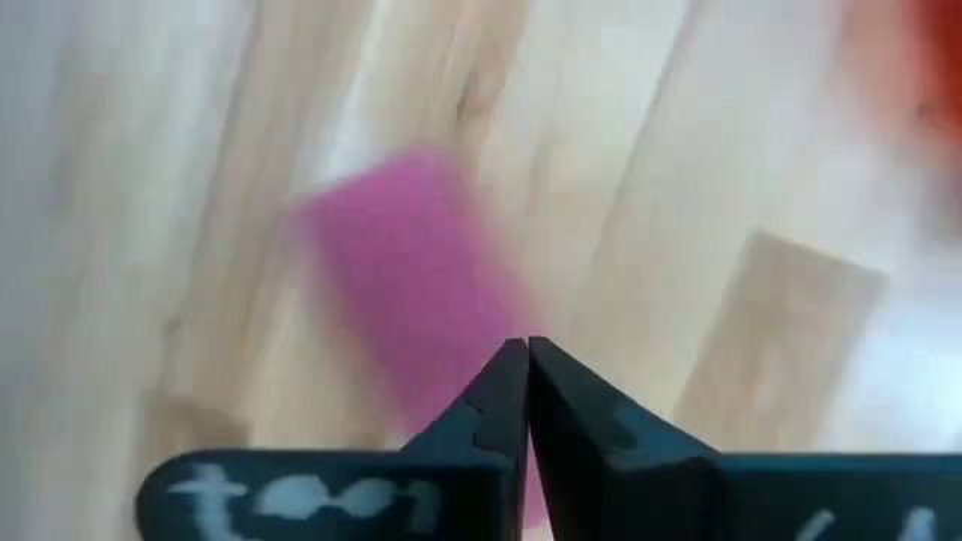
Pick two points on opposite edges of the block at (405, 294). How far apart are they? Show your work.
True size ≈ 5.4 cm
Endpoints: (347, 325), (493, 248)
Apparent size = √((493 - 347)² + (325 - 248)²) = 165 px
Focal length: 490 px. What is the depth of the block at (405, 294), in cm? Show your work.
Distance = focal length × true size / apparent size = 490 × 5.4 / 165 = 16.0 cm
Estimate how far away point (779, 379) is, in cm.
15.6
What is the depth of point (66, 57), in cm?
15.3
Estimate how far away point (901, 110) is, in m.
0.14
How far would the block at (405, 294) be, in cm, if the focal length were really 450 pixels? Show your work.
Distance = focal length × true size / apparent size = 450 × 5.4 / 165 = 14.7 cm
